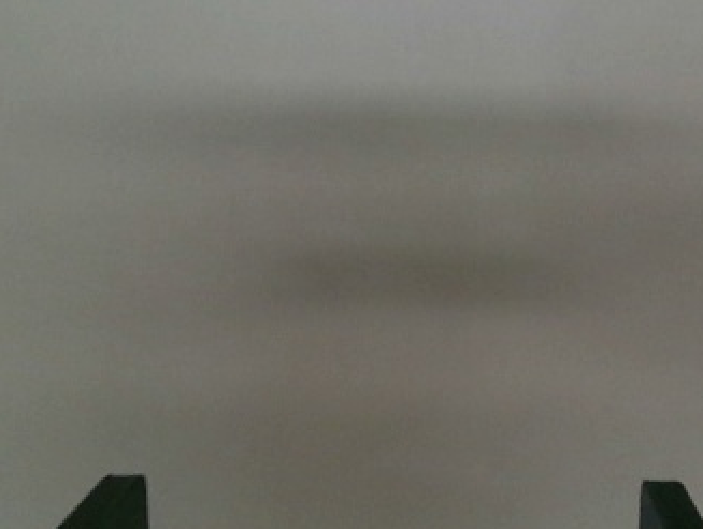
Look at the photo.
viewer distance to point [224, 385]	0.565 m
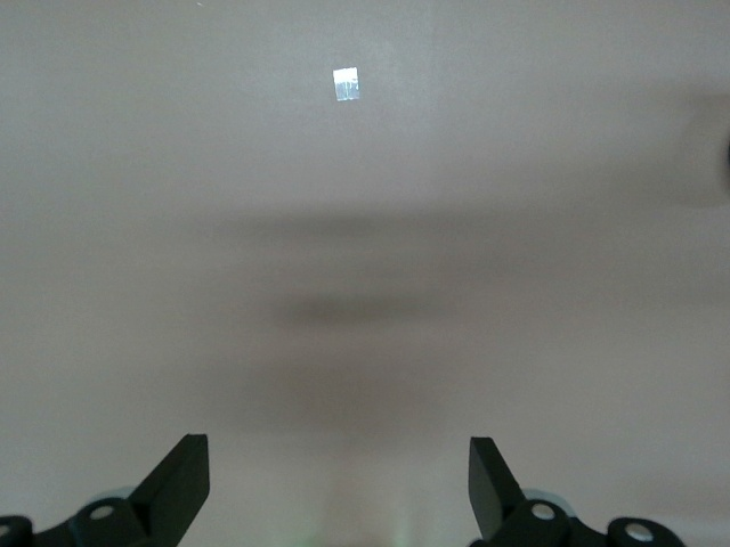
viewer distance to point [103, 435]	0.591 m
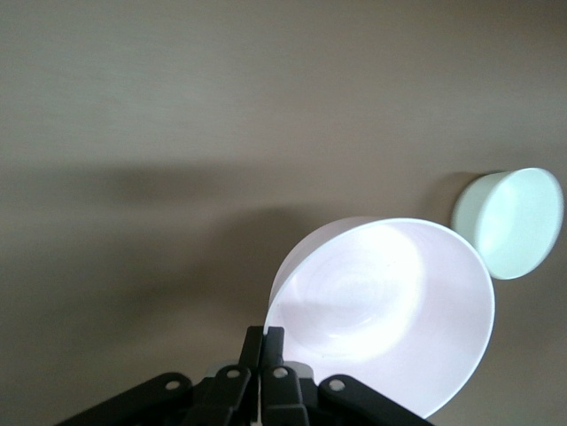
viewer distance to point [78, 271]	0.259 m
